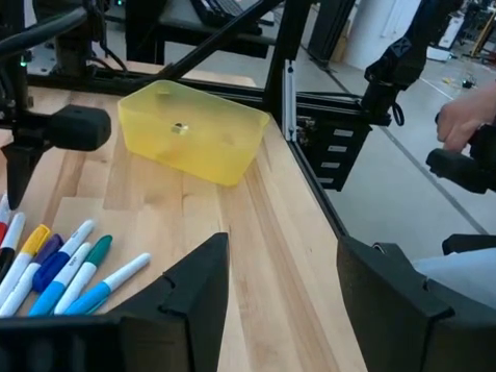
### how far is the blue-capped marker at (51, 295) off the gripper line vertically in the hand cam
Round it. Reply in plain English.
In tool coordinates, the vertical delta from the gripper's pointing axis to the blue-capped marker at (51, 295) is 12 centimeters down.

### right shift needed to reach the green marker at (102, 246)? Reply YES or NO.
NO

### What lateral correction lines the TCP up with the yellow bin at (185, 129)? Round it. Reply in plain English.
Compared with the fingertips, the yellow bin sits off to the side by 10 centimeters left.

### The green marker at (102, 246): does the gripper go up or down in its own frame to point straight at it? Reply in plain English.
In the gripper's own frame, the vertical direction toward the green marker at (102, 246) is down.

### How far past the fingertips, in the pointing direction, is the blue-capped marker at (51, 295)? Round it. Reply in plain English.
For the fingertips to be even with the blue-capped marker at (51, 295), the arm must advance 13 centimeters.

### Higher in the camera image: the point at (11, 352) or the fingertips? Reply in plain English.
The fingertips are higher in the camera image.

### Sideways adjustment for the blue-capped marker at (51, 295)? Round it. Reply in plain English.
Taken left-right from the claw, the blue-capped marker at (51, 295) is located 18 centimeters left.

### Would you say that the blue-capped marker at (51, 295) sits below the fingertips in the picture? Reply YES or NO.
YES.

